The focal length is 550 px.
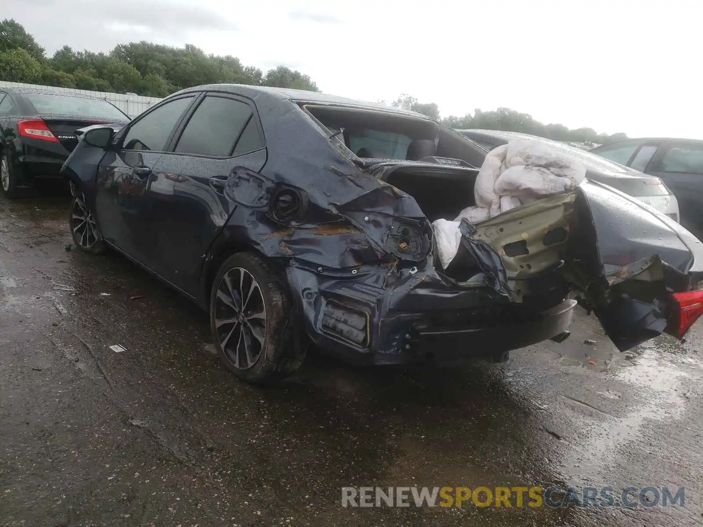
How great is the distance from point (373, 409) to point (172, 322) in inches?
66.8

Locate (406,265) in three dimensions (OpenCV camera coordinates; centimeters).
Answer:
(25, 1, 247)

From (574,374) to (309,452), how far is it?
2105 millimetres

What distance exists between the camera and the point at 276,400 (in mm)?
2932

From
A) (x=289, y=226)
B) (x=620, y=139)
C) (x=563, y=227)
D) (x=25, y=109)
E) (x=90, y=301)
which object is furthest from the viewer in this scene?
(x=620, y=139)

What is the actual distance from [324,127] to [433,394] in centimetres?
164

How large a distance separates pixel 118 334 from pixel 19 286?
126 centimetres

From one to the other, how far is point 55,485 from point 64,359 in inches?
46.1

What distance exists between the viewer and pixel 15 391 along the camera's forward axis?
2.75 metres

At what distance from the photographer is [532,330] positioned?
2.77 meters

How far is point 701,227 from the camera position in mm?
7340

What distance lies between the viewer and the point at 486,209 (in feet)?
9.43

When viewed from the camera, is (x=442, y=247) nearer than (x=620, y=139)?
Yes

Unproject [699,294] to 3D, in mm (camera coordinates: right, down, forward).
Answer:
(1441, 127, 2266)

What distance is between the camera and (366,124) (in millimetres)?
3648

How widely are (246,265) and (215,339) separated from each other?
1.96 feet

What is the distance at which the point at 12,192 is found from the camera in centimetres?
733

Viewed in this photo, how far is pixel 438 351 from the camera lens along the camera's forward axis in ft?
8.24

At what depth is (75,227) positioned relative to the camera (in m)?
5.22

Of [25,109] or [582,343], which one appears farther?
[25,109]

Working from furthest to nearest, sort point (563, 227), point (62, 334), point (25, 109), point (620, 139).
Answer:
point (620, 139)
point (25, 109)
point (62, 334)
point (563, 227)

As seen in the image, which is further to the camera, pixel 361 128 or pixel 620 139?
pixel 620 139

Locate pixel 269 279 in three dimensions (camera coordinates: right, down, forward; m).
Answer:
(-0.42, 0.08, 2.81)
